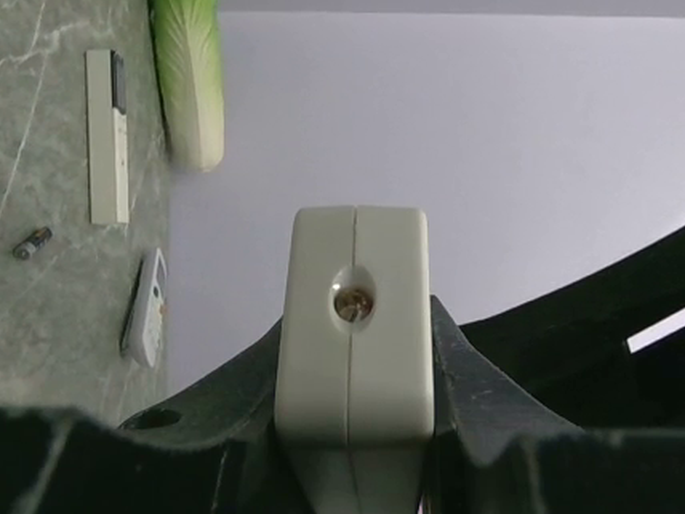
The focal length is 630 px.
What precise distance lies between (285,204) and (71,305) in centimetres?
42.0

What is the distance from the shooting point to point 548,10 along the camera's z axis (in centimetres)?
95.7

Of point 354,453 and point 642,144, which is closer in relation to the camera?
point 354,453

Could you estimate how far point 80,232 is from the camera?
540 millimetres

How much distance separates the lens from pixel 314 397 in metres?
0.080

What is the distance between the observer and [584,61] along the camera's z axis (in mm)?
958

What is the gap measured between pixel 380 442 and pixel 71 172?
50.6 cm

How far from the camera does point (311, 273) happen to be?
89 millimetres

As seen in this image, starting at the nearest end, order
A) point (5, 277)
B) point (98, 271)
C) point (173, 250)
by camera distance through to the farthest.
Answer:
point (5, 277) → point (98, 271) → point (173, 250)

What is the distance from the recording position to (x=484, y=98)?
94.0 centimetres

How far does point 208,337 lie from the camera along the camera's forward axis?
2.815 feet

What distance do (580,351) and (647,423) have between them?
0.032m

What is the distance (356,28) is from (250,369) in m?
0.936

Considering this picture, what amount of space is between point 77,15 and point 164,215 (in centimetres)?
31.5

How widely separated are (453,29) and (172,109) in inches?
17.83

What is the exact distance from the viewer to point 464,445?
2.58 inches

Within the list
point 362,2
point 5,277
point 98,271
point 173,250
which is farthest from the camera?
point 362,2

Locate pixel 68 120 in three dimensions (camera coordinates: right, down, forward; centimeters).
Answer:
(-21.9, -11.0, 51.9)

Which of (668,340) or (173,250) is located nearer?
(668,340)

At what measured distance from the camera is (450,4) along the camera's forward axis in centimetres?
94.4

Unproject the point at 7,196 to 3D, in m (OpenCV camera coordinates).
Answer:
(-0.213, -0.039, 0.417)

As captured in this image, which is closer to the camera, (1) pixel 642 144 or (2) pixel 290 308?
(2) pixel 290 308

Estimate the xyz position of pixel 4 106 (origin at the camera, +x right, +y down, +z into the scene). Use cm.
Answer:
(-21.5, -9.7, 41.5)
